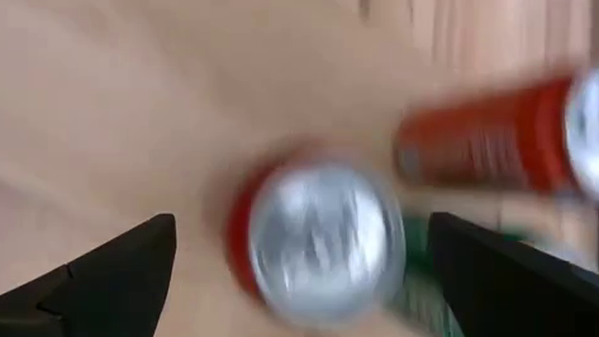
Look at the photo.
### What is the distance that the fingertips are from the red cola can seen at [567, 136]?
Distance from the claw tips to the red cola can seen at [567, 136] is estimated at 13 cm.

